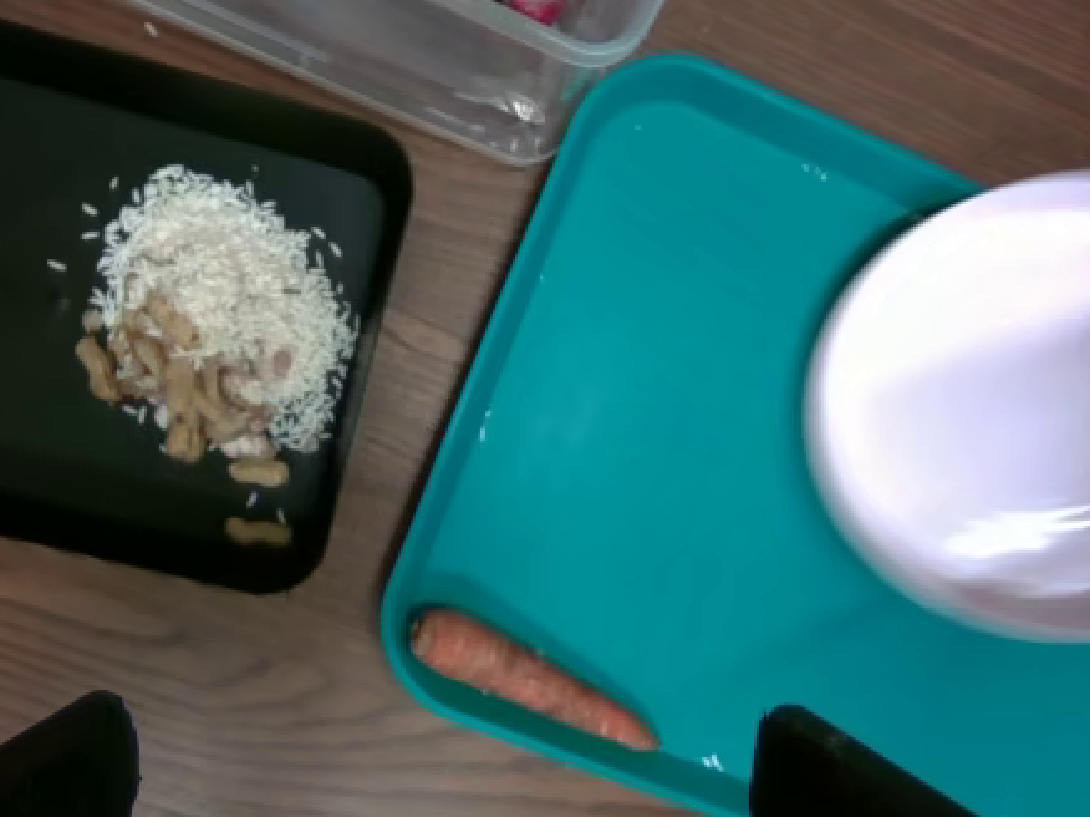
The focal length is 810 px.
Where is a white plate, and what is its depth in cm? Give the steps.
Location: (1024, 414)
Opposite edges: (1024, 183), (1024, 633)
Span in the image = 633 - 183 = 450 px
Physical span ≈ 19.8 cm
Depth = focal length × physical span / span in the image = 810 × 19.8 / 450 = 35.6 cm
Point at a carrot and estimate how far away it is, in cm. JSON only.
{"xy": [459, 646], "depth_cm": 33.3}
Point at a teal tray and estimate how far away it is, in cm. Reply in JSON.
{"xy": [625, 534], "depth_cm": 36.5}
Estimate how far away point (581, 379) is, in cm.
35.9
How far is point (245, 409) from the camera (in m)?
0.341
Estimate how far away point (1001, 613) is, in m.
0.363
